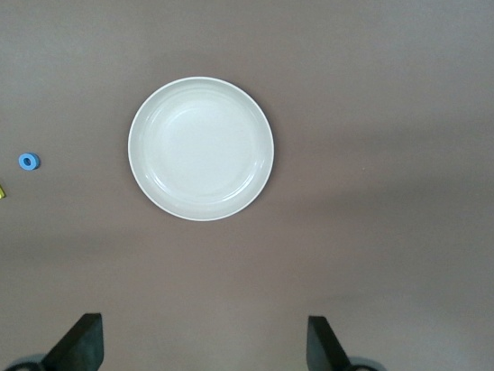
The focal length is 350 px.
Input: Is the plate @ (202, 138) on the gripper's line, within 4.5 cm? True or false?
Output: False
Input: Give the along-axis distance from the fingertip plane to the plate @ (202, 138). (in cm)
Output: 33.7
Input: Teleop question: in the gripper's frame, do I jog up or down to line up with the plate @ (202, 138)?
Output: up
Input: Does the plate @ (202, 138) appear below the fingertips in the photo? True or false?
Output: False
